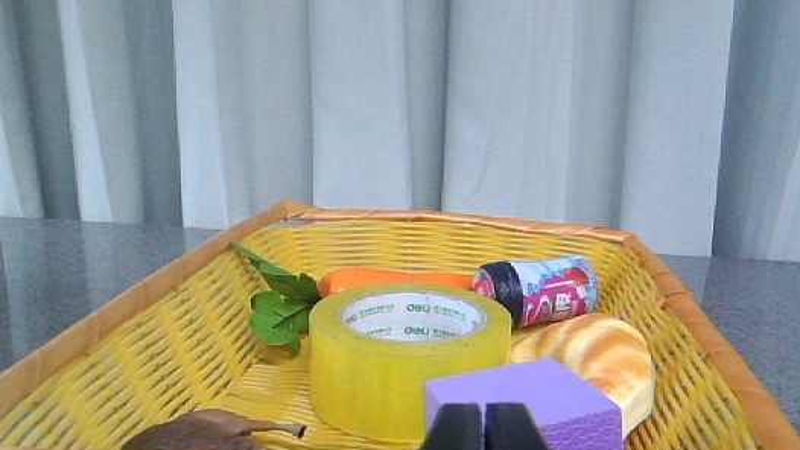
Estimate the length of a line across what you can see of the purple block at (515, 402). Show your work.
True span ≈ 7.6 cm
Edge pixels: (443, 377), (623, 439)
Apparent span = √((623 - 443)² + (439 - 377)²) = 190 px
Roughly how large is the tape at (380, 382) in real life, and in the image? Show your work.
True span ≈ 10.1 cm
Edge pixels: (309, 361), (507, 361)
Apparent span = 507 - 309 = 198 px
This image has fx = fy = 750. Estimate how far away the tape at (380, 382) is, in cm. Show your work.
Distance from the camera = focal length · true span / apparent span = 750 · 10.1 / 198 = 38.3 cm
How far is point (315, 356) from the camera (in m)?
0.380
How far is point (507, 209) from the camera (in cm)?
74.5
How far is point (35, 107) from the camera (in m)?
0.737
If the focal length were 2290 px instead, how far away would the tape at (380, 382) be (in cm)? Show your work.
Distance from the camera = focal length · true span / apparent span = 2290 · 10.1 / 198 = 116.8 cm
